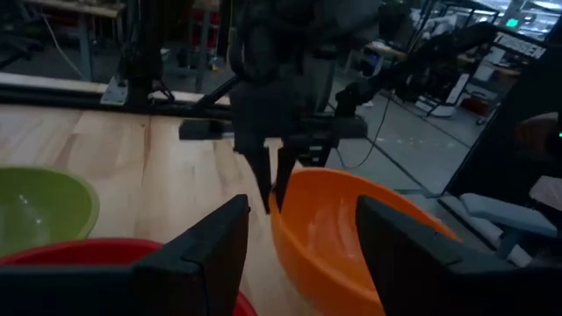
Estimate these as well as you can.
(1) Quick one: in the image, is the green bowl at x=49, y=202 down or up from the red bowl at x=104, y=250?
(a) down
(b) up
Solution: (b) up
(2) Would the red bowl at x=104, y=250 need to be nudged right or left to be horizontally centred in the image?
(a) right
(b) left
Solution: (a) right
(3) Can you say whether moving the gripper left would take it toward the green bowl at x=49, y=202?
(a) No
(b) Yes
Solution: (b) Yes
